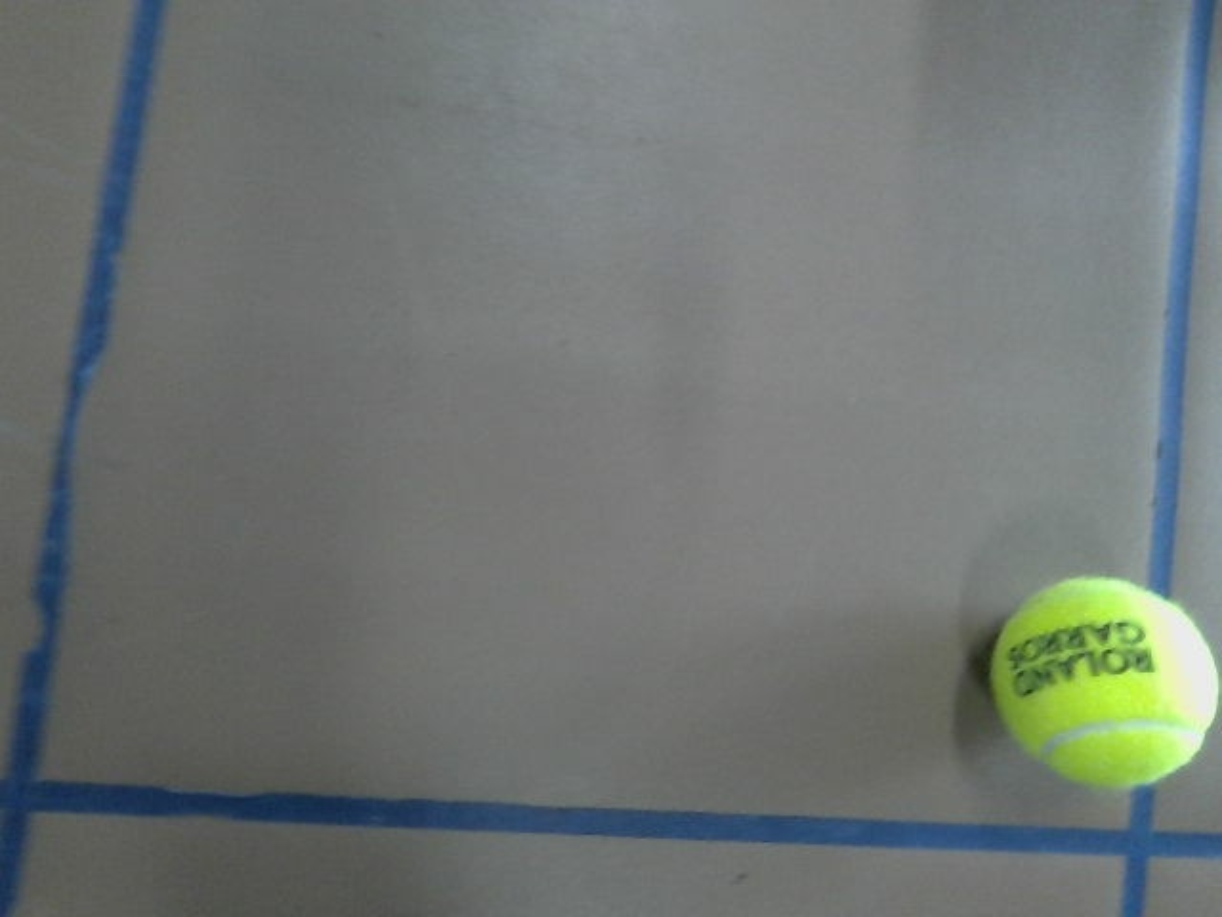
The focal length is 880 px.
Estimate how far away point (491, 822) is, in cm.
30.5
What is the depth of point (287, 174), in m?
0.30
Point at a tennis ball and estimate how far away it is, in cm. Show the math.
Pixel: (1104, 673)
Opposite edges: (1059, 771), (1149, 591)
Span in pixels = √((1149 − 1059)² + (771 − 591)²) = 201 px
Real span ≈ 6.7 cm
Distance from the camera = focal length × real span / span in pixels = 880 × 6.7 / 201 = 29.3 cm
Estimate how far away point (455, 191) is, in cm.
31.2
